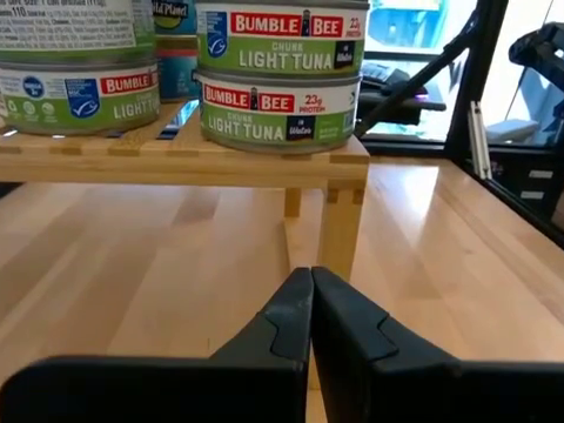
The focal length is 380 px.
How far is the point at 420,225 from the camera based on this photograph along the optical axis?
469 millimetres

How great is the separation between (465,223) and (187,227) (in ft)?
1.114

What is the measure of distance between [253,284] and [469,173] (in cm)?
52.9

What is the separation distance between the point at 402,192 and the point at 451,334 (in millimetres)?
294

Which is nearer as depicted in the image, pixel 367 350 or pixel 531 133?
pixel 367 350

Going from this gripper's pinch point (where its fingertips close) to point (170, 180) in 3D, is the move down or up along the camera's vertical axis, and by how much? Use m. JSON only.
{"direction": "up", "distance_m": 0.035}

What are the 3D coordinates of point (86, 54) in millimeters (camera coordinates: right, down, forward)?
(-89, -71, 172)

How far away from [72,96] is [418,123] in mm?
878

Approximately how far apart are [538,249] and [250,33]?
1.398ft

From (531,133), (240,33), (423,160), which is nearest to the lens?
(240,33)

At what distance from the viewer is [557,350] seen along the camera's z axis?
0.291 m

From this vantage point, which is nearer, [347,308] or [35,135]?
[347,308]

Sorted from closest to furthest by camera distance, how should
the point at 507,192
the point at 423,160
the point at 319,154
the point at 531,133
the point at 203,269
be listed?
the point at 319,154
the point at 203,269
the point at 507,192
the point at 423,160
the point at 531,133

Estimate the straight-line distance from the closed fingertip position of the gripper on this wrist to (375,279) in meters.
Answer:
0.268

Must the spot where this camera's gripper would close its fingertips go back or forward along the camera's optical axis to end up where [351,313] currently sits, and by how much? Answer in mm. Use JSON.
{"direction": "back", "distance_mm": 35}

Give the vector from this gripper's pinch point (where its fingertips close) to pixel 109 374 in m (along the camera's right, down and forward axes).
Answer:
(-0.024, -0.005, -0.075)

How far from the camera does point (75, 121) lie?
7.11 inches

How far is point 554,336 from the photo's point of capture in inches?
12.04

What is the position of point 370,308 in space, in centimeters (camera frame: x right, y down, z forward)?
(1.8, 2.0, 7.7)

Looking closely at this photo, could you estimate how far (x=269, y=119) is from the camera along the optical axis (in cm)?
16.6

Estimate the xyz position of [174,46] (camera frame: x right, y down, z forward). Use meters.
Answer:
(-0.071, -0.109, 0.251)

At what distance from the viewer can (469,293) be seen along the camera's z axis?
0.349m

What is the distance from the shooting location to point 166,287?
0.331 meters

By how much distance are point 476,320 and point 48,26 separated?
0.350 metres

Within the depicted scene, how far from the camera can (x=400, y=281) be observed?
1.180 ft

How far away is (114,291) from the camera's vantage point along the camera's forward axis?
1.050ft

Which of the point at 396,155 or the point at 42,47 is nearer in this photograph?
the point at 42,47
